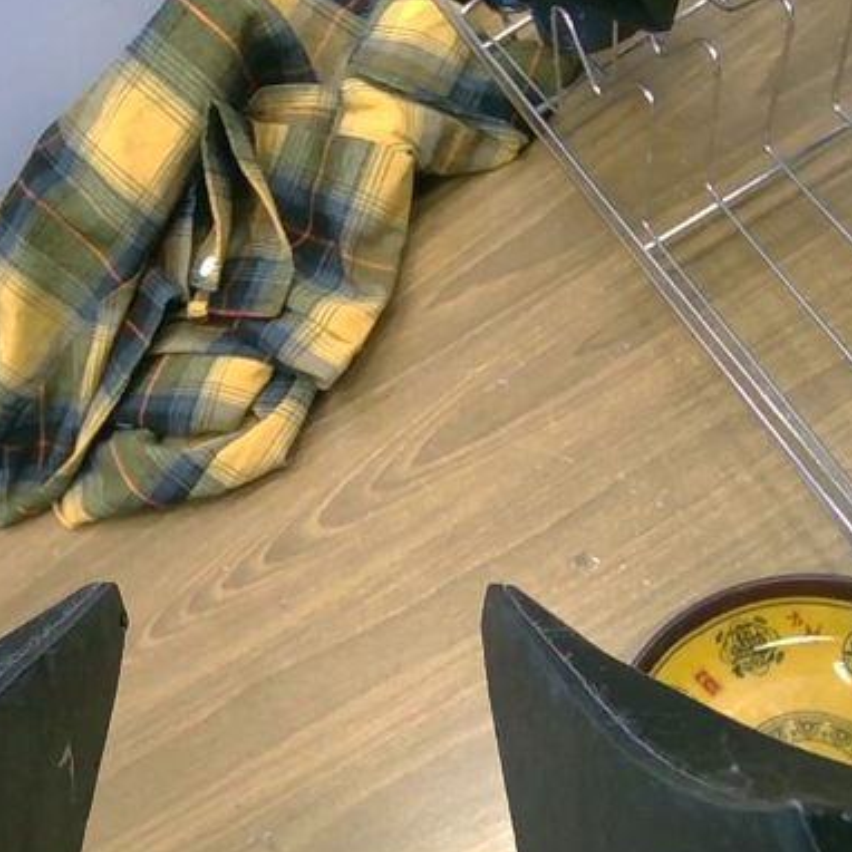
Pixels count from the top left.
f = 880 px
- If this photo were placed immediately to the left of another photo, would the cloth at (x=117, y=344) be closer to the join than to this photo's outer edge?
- no
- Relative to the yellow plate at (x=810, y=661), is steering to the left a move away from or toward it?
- away from
